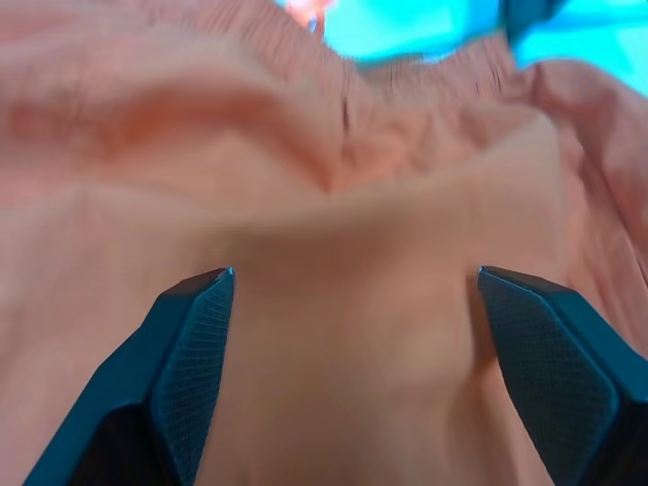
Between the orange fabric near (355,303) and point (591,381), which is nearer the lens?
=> Point (591,381).
